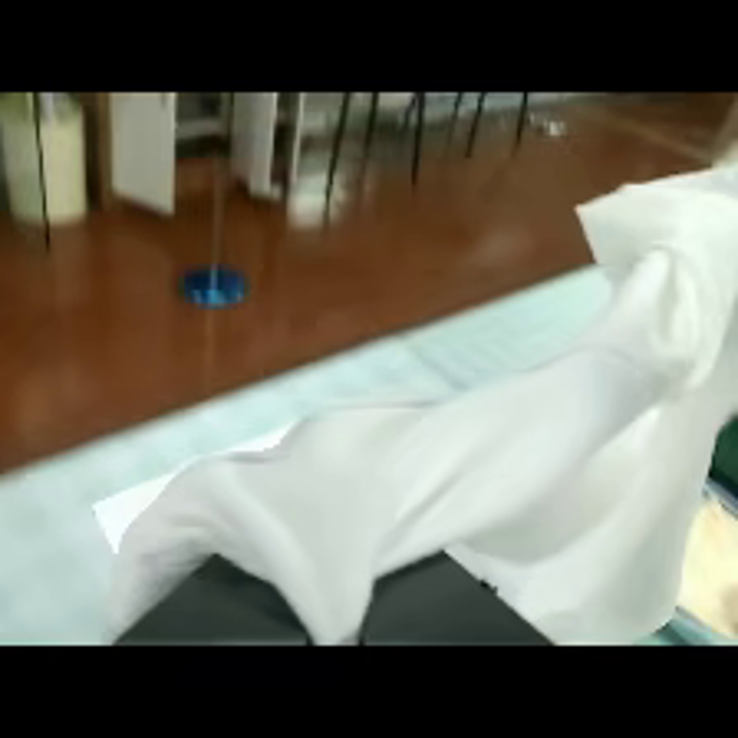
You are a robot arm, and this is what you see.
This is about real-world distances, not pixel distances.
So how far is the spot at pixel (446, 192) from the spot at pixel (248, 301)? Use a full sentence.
The segment joining the spot at pixel (446, 192) and the spot at pixel (248, 301) has a length of 109.2cm.
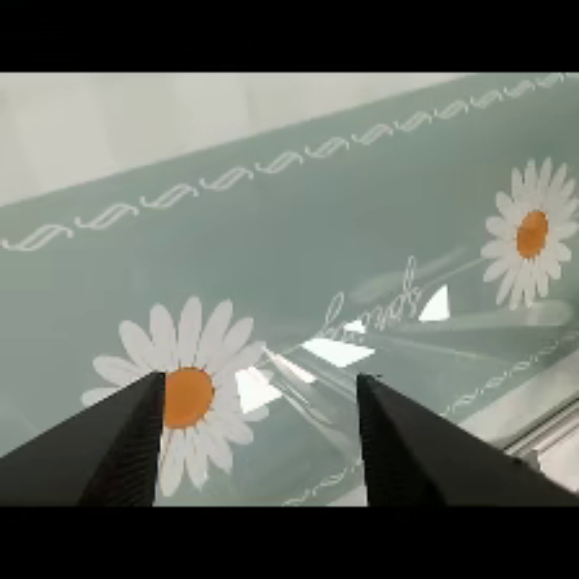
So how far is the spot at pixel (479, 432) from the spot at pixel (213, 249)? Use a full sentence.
The segment joining the spot at pixel (479, 432) and the spot at pixel (213, 249) has a length of 31.1cm.
